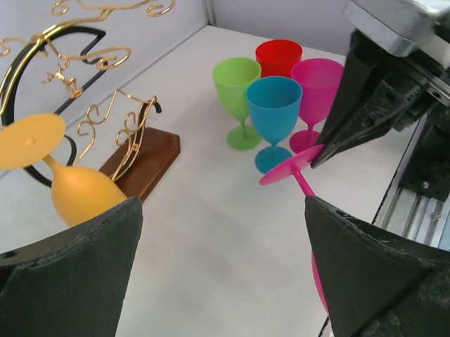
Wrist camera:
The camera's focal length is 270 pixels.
Judging by the camera image, is 'the gripper is not to the right of the red cup located at (277,55)' false or true? Answer in JSON. Answer: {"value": "true"}
Sideways bump of the red cup located at (277,55) with the gripper: trailing edge is right or left, camera view? Answer in JSON. Answer: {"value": "left"}
